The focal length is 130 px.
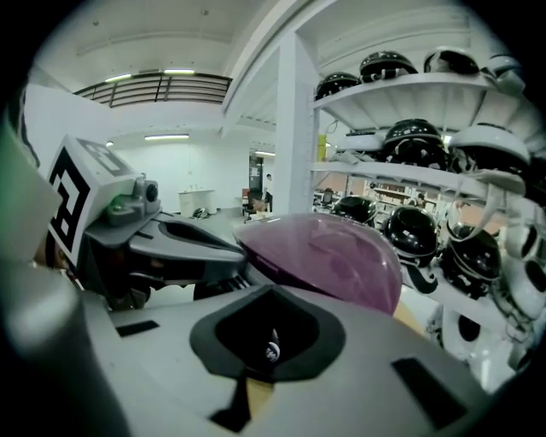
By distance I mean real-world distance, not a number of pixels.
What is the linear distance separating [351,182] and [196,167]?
394.8 centimetres

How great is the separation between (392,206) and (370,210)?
4.419 m

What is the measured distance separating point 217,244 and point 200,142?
4350 millimetres

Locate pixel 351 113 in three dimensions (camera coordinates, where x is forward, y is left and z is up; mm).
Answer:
(649, -534, 733)

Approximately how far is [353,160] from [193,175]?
4.084 meters

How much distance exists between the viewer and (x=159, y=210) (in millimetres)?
119

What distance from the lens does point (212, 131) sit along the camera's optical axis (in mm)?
3218

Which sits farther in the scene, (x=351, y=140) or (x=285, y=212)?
(x=285, y=212)

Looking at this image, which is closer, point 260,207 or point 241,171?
point 260,207

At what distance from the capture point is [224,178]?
12.728ft

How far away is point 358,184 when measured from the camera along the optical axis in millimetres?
3650

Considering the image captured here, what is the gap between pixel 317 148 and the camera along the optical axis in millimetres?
745

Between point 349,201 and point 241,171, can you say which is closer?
point 349,201

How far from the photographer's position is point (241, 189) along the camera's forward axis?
4273 mm

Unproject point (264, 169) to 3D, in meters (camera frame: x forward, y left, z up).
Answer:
(4.581, 0.357, 1.884)

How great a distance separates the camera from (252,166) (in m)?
4.372

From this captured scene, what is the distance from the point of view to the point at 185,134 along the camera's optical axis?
8.393 ft
